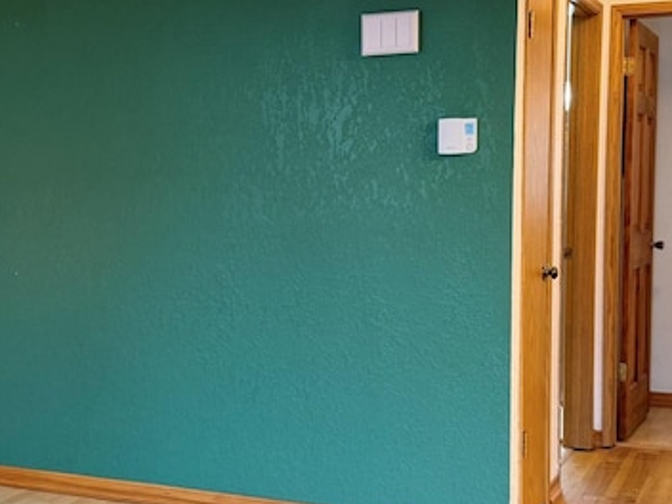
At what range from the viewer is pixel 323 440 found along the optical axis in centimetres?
389

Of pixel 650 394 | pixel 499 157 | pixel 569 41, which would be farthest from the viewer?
pixel 650 394

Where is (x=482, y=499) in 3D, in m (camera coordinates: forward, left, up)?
(3.72, -0.47, -0.81)

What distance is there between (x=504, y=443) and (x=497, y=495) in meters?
0.17

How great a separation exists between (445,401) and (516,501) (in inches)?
15.9

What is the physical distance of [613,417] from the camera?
5.21m

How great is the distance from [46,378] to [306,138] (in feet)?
4.65

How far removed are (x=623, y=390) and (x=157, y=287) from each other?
2429 mm

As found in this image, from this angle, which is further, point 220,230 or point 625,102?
point 625,102

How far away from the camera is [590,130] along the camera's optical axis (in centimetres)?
499

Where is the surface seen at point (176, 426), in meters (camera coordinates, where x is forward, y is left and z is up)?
(4.11, 0.58, -0.64)

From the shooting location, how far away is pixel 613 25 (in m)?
5.10

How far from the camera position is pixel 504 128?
3615 millimetres

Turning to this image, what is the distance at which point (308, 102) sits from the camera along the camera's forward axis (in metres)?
3.85

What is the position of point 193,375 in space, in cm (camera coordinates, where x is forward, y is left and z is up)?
(407, 52, -45)

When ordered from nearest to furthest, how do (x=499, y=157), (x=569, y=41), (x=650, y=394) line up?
(x=499, y=157) → (x=569, y=41) → (x=650, y=394)

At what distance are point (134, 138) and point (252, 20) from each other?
2.07 feet

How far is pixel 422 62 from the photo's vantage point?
3.69 m

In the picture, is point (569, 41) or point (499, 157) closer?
point (499, 157)

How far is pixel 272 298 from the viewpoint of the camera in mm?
3948

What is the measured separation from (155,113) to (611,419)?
2.54m

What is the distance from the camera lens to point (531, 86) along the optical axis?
12.6 ft

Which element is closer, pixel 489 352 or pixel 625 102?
pixel 489 352
